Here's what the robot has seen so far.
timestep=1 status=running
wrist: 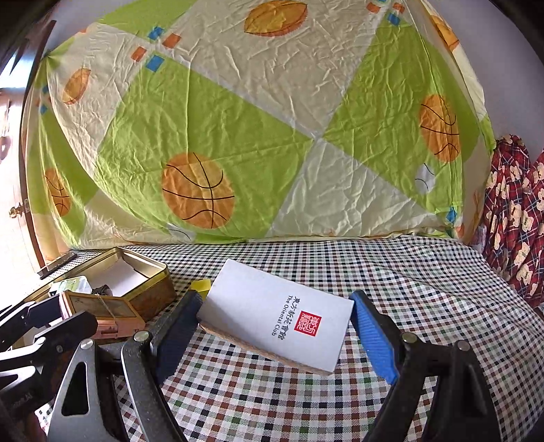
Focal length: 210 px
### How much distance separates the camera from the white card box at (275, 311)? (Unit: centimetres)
Roughly 9.8 centimeters.

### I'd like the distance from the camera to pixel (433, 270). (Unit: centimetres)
Estimated at 28.3 centimeters.

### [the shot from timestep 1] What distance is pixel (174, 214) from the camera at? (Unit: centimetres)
Approximately 41.4 centimeters.

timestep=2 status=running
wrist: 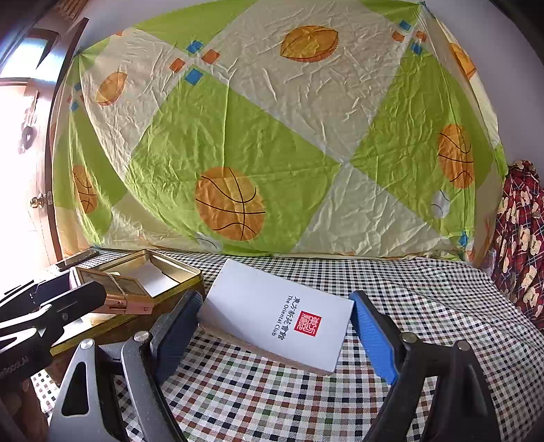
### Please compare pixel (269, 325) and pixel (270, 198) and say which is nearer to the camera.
Pixel (269, 325), it seems.

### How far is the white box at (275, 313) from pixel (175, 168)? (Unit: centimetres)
I get 43.6 centimeters.

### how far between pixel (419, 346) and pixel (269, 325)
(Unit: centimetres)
Straight line: 6.9 centimeters.

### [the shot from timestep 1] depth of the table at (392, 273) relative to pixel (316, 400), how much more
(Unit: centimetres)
Close to 16.1 centimeters.

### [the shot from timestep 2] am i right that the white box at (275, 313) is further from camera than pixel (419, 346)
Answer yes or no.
Yes

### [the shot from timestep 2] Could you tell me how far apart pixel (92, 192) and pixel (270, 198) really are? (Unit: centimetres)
Best guess: 55.4 centimeters.

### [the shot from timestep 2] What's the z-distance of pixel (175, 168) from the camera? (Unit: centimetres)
About 43.5 centimeters from the camera.

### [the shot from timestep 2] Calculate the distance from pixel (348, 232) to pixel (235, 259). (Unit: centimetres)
Straight line: 25.7 centimeters.

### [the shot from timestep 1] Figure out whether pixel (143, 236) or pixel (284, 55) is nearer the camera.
Pixel (284, 55), it seems.

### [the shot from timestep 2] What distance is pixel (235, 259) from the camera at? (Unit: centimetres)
48.0 centimeters or so.

